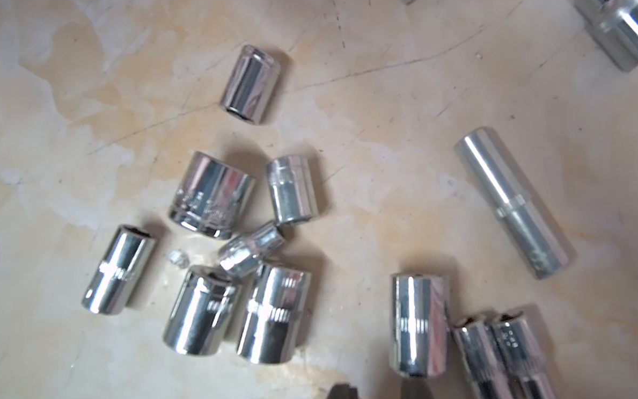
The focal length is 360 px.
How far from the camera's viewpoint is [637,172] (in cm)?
10.1

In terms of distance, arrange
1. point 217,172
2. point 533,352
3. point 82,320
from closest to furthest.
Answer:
1. point 533,352
2. point 217,172
3. point 82,320

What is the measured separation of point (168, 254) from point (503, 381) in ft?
0.376

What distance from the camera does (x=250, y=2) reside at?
0.140m

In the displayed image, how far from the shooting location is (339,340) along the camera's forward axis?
11.5 centimetres

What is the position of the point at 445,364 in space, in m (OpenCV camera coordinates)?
(0.038, 0.046, 0.102)

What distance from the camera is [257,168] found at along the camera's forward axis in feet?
0.428

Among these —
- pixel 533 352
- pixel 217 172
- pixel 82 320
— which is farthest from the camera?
pixel 82 320

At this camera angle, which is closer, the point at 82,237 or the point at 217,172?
the point at 217,172

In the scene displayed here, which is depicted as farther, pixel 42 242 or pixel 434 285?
pixel 42 242

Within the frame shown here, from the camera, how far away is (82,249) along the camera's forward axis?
14.1 cm

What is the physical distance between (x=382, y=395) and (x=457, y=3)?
0.125 meters

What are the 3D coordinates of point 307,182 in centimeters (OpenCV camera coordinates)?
(-0.3, -0.5, 11.6)

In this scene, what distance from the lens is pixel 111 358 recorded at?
0.436ft

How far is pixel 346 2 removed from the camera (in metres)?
0.132

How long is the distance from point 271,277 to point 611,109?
0.392 ft

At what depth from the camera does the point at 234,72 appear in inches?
5.17

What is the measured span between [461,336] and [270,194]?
7.5 centimetres

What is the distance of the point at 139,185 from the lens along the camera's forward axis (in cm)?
14.0

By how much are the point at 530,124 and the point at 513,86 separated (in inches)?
0.53

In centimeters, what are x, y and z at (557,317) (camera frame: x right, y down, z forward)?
(7.4, 3.4, 10.1)

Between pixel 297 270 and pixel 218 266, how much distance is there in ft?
0.106

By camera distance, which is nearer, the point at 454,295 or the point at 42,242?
the point at 454,295
